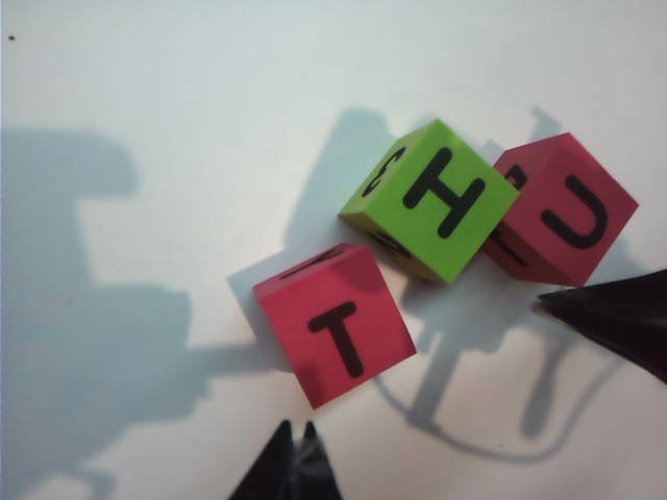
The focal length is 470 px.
The surface at x=65, y=231 is at a depth of 21.3cm.
The surface at x=370, y=360 is at a depth of 19.6cm.
The surface at x=346, y=459 is at a depth of 24.8cm.
The surface at x=572, y=33 is at a depth of 26.6cm.
The surface at x=424, y=170 is at a depth of 19.7cm.
The surface at x=440, y=368 is at a depth of 25.8cm.
